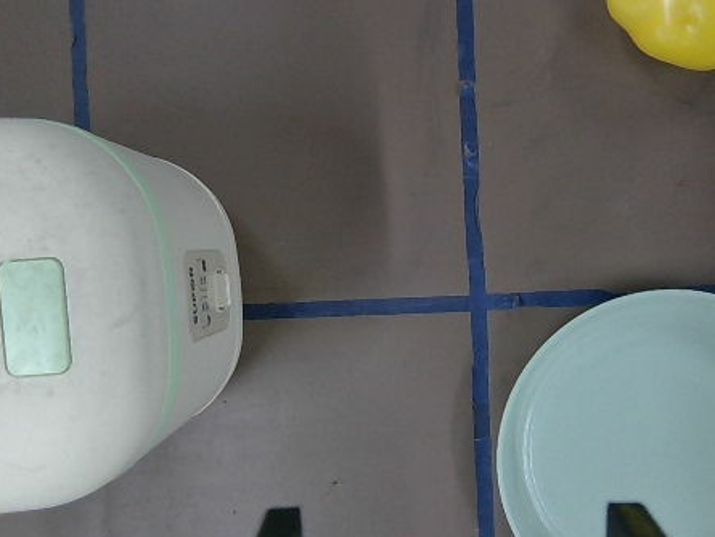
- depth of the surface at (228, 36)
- Around 473 millimeters.
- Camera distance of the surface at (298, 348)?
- Around 476 millimeters.
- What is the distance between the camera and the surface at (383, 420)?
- Around 470 millimeters.
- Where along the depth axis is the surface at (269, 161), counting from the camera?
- Around 473 millimeters.
